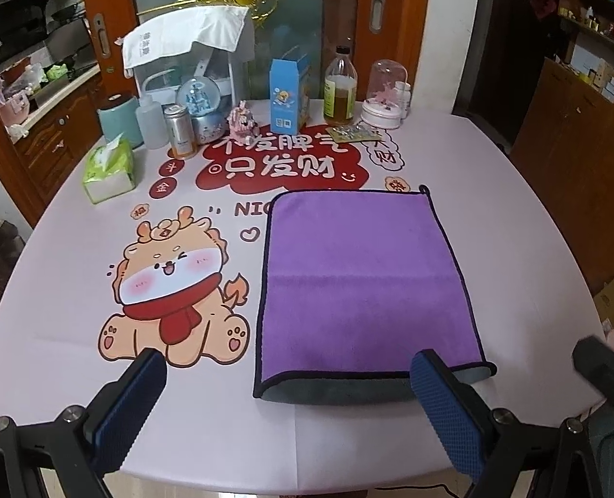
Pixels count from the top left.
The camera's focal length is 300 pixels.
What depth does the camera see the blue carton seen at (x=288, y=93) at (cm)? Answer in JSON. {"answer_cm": 55.8}
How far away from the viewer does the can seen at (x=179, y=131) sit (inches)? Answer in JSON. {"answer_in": 20.5}
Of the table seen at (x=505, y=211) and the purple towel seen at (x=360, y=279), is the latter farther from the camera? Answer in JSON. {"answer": false}
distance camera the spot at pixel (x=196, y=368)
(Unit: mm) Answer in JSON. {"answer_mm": 307}
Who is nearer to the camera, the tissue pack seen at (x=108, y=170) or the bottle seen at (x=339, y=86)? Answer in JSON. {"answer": "tissue pack"}
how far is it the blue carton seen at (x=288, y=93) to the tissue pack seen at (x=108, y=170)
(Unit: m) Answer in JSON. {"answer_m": 0.390}
